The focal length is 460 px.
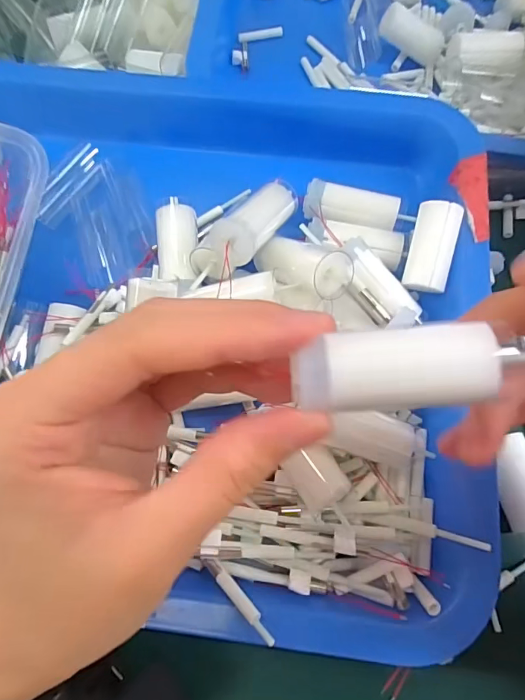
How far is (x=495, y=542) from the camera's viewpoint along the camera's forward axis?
0.178 meters

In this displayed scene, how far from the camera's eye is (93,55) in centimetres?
32.1

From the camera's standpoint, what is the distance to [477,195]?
227mm

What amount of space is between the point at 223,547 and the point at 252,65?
0.288 m

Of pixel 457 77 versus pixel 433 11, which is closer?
pixel 457 77

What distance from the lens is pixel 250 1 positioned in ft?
1.057

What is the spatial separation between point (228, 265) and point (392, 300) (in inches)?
2.94

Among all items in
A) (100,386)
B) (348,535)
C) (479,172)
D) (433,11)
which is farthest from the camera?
(433,11)

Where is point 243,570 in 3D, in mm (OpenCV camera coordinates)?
(-7, 88, 184)

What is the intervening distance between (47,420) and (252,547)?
114 mm

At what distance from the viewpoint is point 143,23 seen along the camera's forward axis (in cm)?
31.3

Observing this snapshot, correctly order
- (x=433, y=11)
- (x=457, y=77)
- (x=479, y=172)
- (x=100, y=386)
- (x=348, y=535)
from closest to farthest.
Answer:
(x=100, y=386)
(x=348, y=535)
(x=479, y=172)
(x=457, y=77)
(x=433, y=11)

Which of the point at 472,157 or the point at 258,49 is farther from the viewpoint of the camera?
the point at 258,49

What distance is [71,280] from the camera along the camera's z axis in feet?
0.773

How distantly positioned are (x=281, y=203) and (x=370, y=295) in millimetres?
63

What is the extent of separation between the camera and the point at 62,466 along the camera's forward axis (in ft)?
0.366

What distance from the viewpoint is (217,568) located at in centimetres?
18.2

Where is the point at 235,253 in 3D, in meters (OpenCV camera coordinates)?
(-0.012, -0.041, 0.199)

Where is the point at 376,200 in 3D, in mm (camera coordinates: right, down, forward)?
(59, -77, 240)

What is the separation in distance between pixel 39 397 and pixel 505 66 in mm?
328

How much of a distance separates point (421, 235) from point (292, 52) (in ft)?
0.576

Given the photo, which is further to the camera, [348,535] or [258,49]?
[258,49]

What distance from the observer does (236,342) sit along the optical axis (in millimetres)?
104
